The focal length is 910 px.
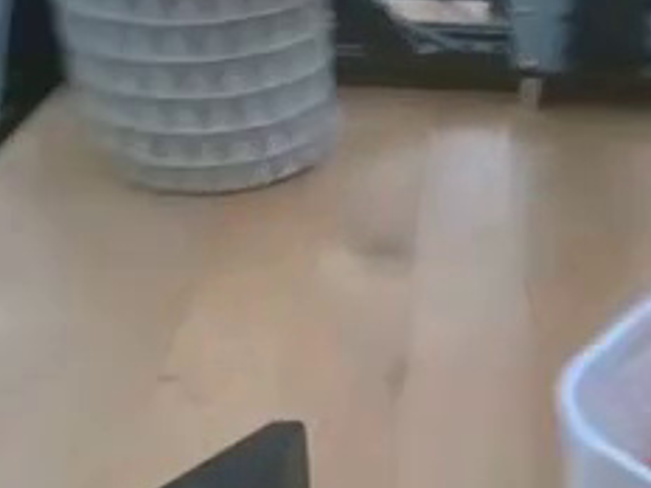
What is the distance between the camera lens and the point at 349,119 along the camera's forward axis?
1.854ft

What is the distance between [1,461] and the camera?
32.6 cm

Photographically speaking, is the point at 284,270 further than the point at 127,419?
Yes

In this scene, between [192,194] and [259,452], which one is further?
[192,194]

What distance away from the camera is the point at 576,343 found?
364 mm

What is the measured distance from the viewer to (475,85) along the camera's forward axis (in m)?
0.59

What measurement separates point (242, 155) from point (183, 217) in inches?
1.68

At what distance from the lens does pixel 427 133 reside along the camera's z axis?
546 mm

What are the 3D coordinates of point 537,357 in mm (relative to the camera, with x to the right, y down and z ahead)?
(86, 46, 356)

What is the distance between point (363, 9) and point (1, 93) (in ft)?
0.72

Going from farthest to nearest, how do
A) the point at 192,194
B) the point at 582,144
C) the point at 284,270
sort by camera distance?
the point at 582,144, the point at 192,194, the point at 284,270

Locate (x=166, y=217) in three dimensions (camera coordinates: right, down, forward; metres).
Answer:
(-0.076, -0.012, 0.470)

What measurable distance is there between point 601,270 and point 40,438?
24.6cm

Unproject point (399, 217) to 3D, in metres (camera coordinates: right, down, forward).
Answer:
(0.039, -0.013, 0.460)

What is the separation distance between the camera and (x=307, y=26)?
0.47m

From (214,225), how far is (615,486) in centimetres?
29.6

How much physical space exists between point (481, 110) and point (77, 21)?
0.24 m

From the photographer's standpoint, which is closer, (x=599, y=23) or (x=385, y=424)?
(x=385, y=424)

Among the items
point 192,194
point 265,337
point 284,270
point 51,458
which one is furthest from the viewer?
point 192,194

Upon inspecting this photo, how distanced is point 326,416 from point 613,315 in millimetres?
135

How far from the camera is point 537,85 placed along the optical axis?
57.2cm

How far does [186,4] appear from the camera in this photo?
1.418ft

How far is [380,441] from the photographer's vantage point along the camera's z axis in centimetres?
32.0
